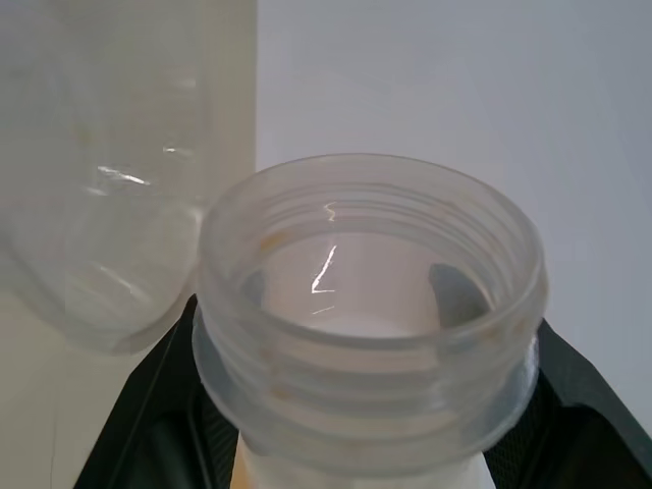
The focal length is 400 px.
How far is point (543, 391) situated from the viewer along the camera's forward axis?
6.5 centimetres

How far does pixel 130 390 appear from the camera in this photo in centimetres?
6.3

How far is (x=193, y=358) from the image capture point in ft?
0.217

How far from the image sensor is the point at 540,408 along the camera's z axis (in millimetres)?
65

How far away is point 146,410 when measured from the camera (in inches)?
2.38

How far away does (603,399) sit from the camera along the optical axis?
0.207ft

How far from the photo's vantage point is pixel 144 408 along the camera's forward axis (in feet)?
0.199

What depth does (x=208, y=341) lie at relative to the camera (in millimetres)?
69
